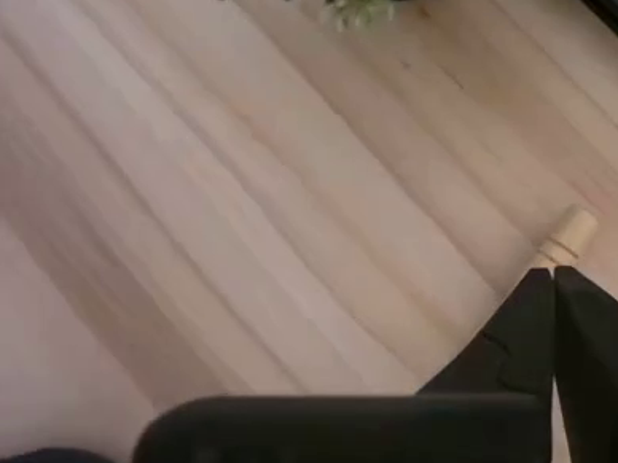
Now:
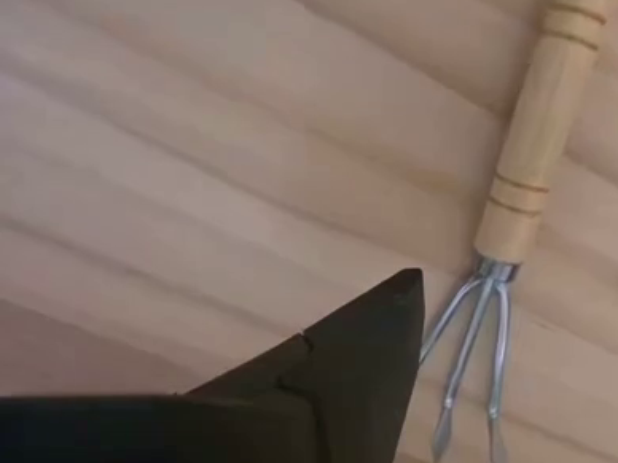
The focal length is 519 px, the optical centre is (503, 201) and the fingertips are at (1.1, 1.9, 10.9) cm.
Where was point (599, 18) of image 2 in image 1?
[574, 254]
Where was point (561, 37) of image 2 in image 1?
[547, 257]
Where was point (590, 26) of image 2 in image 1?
[566, 256]
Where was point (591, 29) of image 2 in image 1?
[567, 258]
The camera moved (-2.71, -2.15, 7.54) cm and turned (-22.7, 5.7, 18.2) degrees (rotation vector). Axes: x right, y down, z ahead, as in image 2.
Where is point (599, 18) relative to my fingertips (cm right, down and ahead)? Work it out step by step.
In image 1: (574, 254)
Lens distortion: small
Without the rotation = (574, 254) rotated by (22.7, -5.7, -18.2) degrees = (504, 30)
Disparity in x = 504 - 599 = -95 px
Pixels from centre = 504 - 503 = 1 px
Depth = (focal length * move right - pixels from centre * move ahead) / disparity = (519 * (-2.71) - 1 * 7.54) / (-95) = (-1406.49 - 7.54) / (-95) = -1414.03 / (-95) = 14.9 cm
Right of the camera = (x - centre x) * depth / focal length = (599 - 503) * 14.9 / 519 = 2.8 cm
Down from the camera = (y - centre y) * depth / focal length = (18 - 201) * 14.9 / 519 = -5.3 cm
Offset = (right, down, depth) - fingertips = (2.8, -5.3, 14.9) - (1.1, 1.9, 10.9) = (1.7, -7.2, 4.0) cm
Would closing now pinch that exact spot? no
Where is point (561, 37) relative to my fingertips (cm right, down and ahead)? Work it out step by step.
In image 1: (547, 257)
Lens distortion: small
Without the rotation = (547, 257) rotated by (22.7, -5.7, -18.2) degrees = (478, 41)
Disparity in x = 478 - 561 = -83 px
Pixels from centre = 478 - 503 = -25 px
Depth = (focal length * move right - pixels from centre * move ahead) / disparity = (519 * (-2.71) - (-25) * 7.54) / (-83) = (-1406.49 - (-188.5)) / (-83) = -1217.99 / (-83) = 14.7 cm
Right of the camera = (x - centre x) * depth / focal length = (561 - 503) * 14.7 / 519 = 1.6 cm
Down from the camera = (y - centre y) * depth / focal length = (37 - 201) * 14.7 / 519 = -4.6 cm
Offset = (right, down, depth) - fingertips = (1.6, -4.6, 14.7) - (1.1, 1.9, 10.9) = (0.5, -6.5, 3.8) cm
Would closing now pinch that exact spot? no
